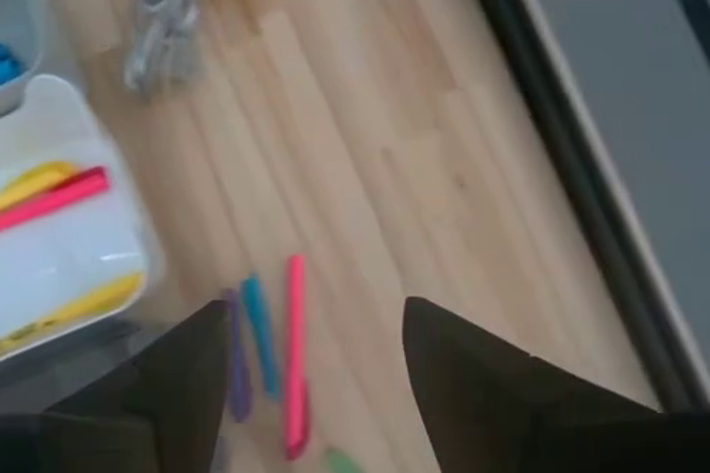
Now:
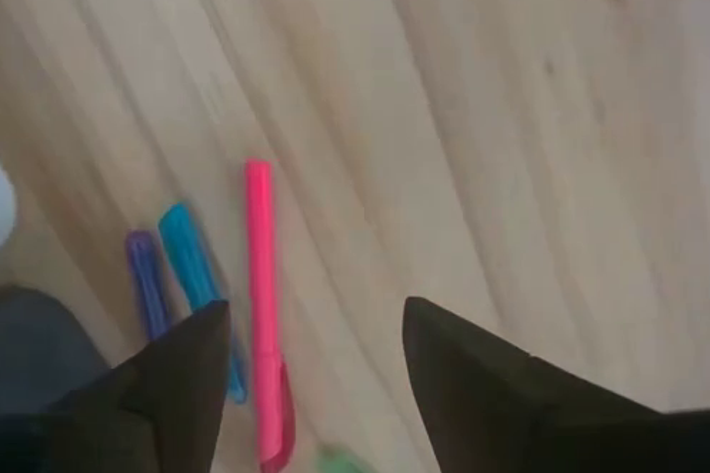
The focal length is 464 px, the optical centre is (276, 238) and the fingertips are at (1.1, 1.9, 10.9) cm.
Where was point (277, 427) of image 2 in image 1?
[300, 422]
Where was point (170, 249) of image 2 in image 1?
[246, 300]
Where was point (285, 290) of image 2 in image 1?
[309, 335]
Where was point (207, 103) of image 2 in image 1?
[272, 226]
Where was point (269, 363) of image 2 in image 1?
[296, 376]
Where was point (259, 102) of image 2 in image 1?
[298, 227]
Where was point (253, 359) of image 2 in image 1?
[286, 374]
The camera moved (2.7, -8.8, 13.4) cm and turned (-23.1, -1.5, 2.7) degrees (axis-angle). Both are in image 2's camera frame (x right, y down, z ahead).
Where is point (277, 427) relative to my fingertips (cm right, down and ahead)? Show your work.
In image 1: (300, 422)
Lens distortion: small
With the camera's turn undone = (300, 422) rotated by (23.1, 1.5, -2.7) degrees = (314, 225)
Disparity in y = 225 - 427 = -202 px
Pixels from centre = 225 - 238 = -13 px
Depth = (focal length * move down - pixels from centre * move ahead) / disparity = (464 * (-8.8) - (-13) * 13.4) / (-202) = (-4083.2 - (-174.2)) / (-202) = -3909 / (-202) = 19.4 cm
Right of the camera = (x - centre x) * depth / focal length = (277 - 276) * 19.4 / 464 = 0.0 cm
Down from the camera = (y - centre y) * depth / focal length = (427 - 238) * 19.4 / 464 = 7.9 cm
From the fingertips = (right, down, depth) - fingertips = (0.0, 7.9, 19.4) - (1.1, 1.9, 10.9) = (-1.1, 6.0, 8.5) cm
Is that point where the fingertips would close? no
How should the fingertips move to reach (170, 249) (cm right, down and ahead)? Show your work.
In image 1: (246, 300)
Lens distortion: small
With the camera's turn undone = (246, 300) rotated by (23.1, 1.5, -2.7) degrees = (256, 111)
Disparity in y = 111 - 249 = -138 px
Pixels from centre = 111 - 238 = -127 px
Depth = (focal length * move down - pixels from centre * move ahead) / disparity = (464 * (-8.8) - (-127) * 13.4) / (-138) = (-4083.2 - (-1701.8)) / (-138) = -2381.4 / (-138) = 17.3 cm
Right of the camera = (x - centre x) * depth / focal length = (170 - 276) * 17.3 / 464 = -4.0 cm
Down from the camera = (y - centre y) * depth / focal length = (249 - 238) * 17.3 / 464 = 0.4 cm
From the fingertips = (right, down, depth) - fingertips = (-4.0, 0.4, 17.3) - (1.1, 1.9, 10.9) = (-5.1, -1.5, 6.4) cm
Is that point where the fingertips would close? no
